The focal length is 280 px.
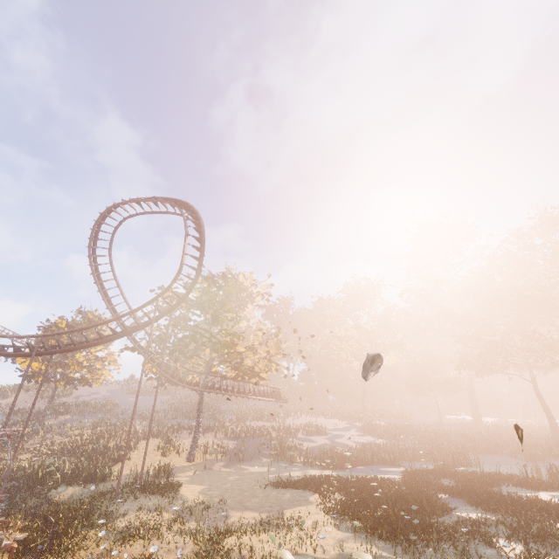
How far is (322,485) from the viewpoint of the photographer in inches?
674

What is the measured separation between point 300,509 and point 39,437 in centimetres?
3717

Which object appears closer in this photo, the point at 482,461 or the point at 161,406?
the point at 482,461

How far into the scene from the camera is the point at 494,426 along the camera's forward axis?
150ft

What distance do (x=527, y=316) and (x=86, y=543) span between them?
5481 cm

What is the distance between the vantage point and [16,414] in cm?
4259

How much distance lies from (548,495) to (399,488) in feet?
24.7

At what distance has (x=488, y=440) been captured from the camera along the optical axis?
33562 millimetres

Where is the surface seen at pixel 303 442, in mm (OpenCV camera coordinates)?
(2694, 18268, 31344)

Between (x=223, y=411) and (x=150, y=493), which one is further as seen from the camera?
(x=223, y=411)

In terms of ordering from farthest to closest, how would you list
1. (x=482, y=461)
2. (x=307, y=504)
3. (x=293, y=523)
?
1. (x=482, y=461)
2. (x=307, y=504)
3. (x=293, y=523)

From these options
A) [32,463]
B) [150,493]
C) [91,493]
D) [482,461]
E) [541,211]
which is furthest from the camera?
[541,211]

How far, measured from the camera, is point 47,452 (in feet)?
90.8

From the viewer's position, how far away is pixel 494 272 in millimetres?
50188

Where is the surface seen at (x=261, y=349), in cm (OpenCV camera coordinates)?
(-200, 784, 3116)

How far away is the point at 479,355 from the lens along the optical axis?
40531 mm

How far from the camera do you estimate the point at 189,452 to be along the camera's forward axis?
88.8 ft

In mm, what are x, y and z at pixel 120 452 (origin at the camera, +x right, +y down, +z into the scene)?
(-15225, 16652, 26844)

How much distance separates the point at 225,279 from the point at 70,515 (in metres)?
23.7

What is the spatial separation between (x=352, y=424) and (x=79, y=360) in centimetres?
4341

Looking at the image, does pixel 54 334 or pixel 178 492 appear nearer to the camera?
pixel 178 492

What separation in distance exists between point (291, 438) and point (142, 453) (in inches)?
676

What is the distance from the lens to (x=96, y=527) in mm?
11680
